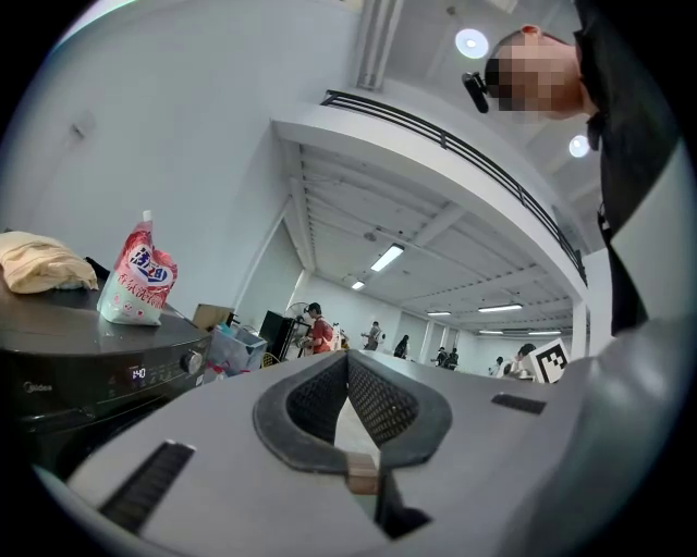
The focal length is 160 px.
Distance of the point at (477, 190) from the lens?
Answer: Roughly 115 centimeters
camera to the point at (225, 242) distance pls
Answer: Roughly 128 centimeters
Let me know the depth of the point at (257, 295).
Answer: Roughly 269 centimeters
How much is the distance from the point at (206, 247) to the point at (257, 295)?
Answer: Roughly 179 centimeters
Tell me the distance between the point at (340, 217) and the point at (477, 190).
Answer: Roughly 198 centimeters
